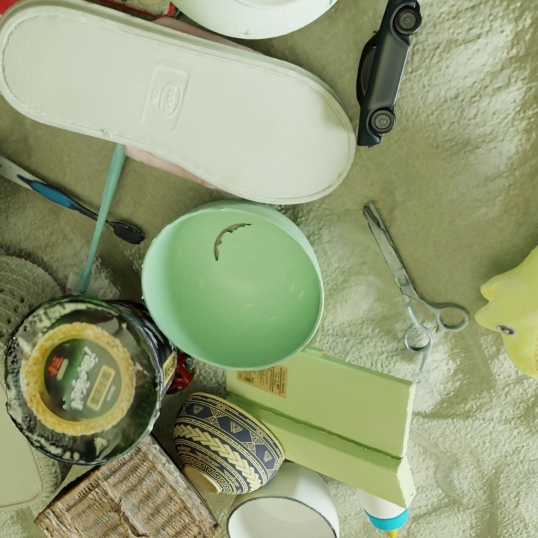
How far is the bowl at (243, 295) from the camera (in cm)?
57.4
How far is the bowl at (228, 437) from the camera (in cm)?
66.1
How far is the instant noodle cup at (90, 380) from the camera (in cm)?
59.5
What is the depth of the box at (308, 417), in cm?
61.7
